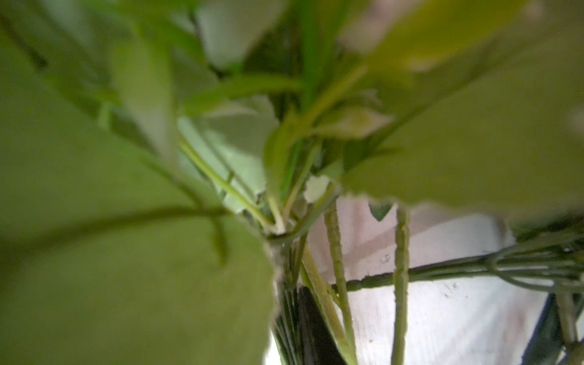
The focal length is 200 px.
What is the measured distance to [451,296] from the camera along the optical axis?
12.0 cm

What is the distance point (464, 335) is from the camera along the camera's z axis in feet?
0.387

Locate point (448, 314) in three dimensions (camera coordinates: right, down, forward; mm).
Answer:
(99, 73, 120)

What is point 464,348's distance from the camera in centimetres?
11.7

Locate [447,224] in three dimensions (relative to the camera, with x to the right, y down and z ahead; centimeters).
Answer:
(10.2, 2.4, 12.3)

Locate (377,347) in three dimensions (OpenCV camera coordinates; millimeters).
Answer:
(59, 93, 123)

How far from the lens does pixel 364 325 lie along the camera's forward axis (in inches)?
4.90

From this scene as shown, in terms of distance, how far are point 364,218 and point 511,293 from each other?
0.289 ft

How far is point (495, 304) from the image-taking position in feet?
0.384

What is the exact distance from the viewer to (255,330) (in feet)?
0.219

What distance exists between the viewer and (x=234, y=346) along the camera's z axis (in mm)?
51

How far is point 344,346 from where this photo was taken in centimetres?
11.6

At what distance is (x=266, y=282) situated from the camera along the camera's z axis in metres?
0.066
